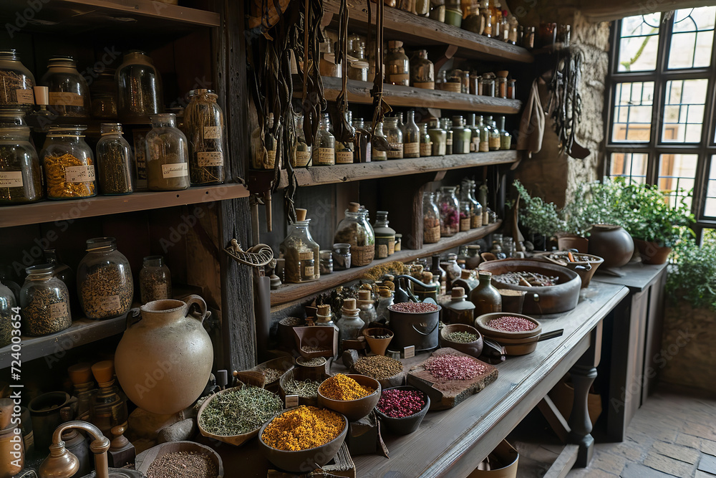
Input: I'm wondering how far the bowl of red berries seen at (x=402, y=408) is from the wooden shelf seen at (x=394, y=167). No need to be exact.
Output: 1.1 meters
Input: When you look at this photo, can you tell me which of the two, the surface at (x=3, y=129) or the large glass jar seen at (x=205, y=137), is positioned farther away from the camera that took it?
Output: the large glass jar seen at (x=205, y=137)
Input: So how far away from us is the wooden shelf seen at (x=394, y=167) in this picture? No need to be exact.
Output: 2.6 meters
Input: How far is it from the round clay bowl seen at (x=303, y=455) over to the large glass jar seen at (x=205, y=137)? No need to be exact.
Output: 0.9 meters
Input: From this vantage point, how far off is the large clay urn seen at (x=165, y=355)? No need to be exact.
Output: 1.7 meters
